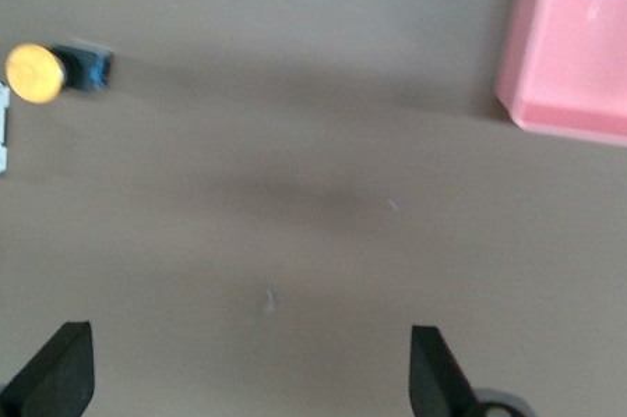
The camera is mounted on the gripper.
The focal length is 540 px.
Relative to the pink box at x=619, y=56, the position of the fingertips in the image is lower.
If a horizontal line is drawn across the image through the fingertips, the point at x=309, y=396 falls below it.
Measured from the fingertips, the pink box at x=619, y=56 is 14.9 inches away.
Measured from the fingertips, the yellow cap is 10.8 inches away.
